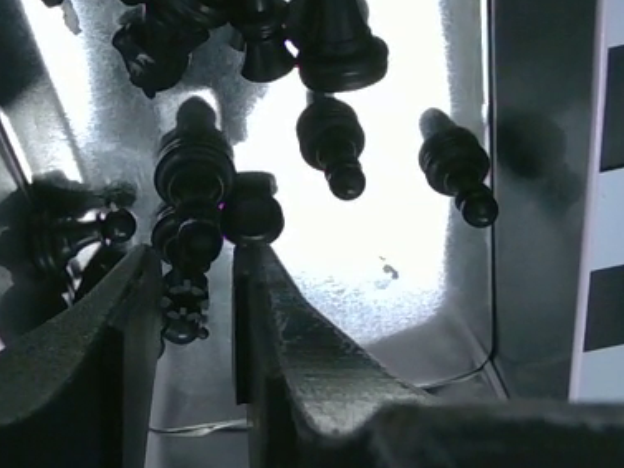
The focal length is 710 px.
Input: wondering how long the black pawn seen at [454, 161] is
Measure in centimeters. Digits only.
Output: 2.5
Input: Need depth of the black pawn seen at [454, 161] from the camera. Measure in centimeters. Digits only.
Output: 17.0
Input: Would a ruler show the black pawn seen at [454, 161] as wider than 3 centimeters?
Output: No
